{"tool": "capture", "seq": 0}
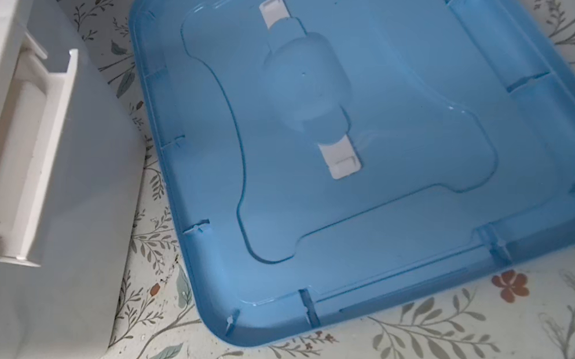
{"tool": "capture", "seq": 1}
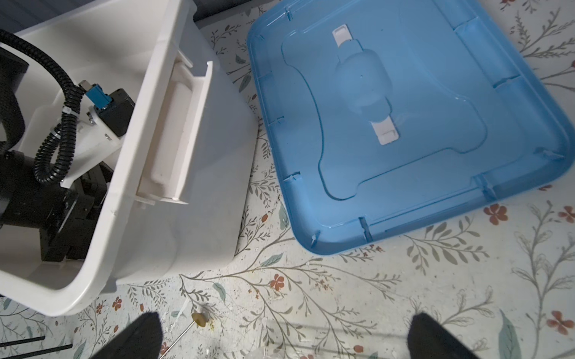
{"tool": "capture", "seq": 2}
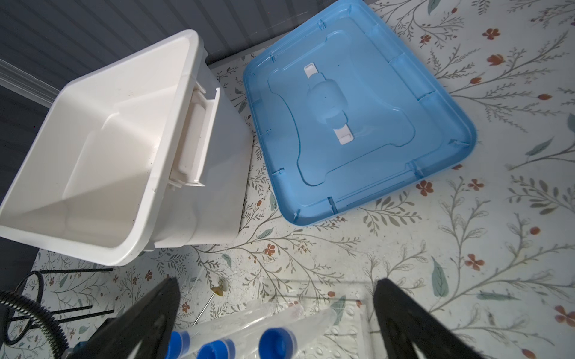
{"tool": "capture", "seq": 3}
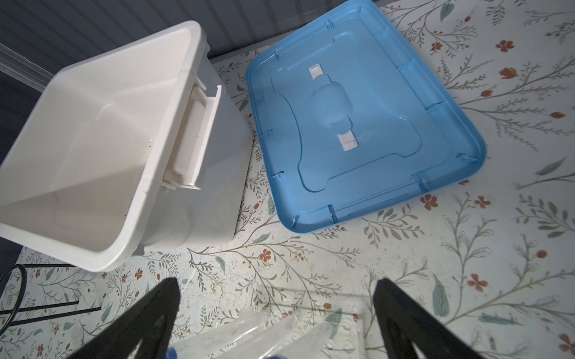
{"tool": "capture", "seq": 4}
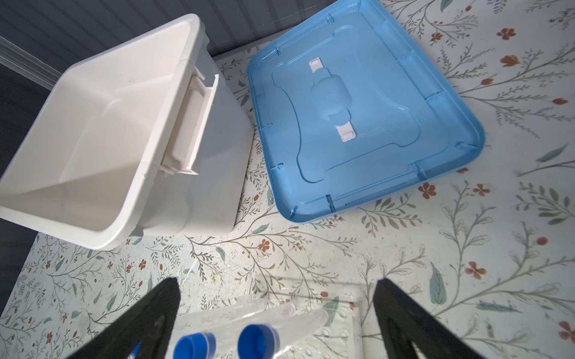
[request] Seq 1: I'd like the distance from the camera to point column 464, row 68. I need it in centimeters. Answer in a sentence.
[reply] Measured from the camera, point column 464, row 68 is 25.6 centimeters away.
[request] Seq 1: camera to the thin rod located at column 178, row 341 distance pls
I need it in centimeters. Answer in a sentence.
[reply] The distance from the camera to the thin rod located at column 178, row 341 is 29.7 centimeters.
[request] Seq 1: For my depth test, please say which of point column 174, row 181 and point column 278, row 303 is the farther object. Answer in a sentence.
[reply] Of point column 174, row 181 and point column 278, row 303, the camera is farther from point column 278, row 303.
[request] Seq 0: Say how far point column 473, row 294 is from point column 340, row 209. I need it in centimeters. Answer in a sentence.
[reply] The actual distance between point column 473, row 294 and point column 340, row 209 is close to 8.5 centimeters.
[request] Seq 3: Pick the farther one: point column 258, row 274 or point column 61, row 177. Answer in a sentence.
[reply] Of point column 258, row 274 and point column 61, row 177, the one with the larger depth is point column 61, row 177.
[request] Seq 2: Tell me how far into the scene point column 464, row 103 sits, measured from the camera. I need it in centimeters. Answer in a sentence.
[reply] Point column 464, row 103 appears at a camera distance of 24.6 centimeters.
